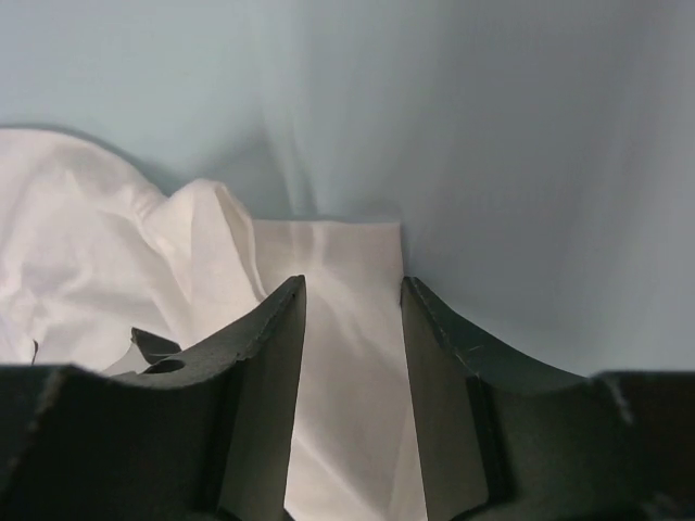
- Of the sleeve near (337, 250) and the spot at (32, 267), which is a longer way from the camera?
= spot at (32, 267)
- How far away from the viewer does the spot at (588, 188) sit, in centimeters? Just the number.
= 11.0
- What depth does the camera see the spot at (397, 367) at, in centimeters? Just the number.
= 16.5
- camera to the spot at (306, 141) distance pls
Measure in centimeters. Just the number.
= 14.6
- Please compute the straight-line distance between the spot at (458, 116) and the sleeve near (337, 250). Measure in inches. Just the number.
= 2.5
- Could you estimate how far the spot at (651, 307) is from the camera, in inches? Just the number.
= 4.4
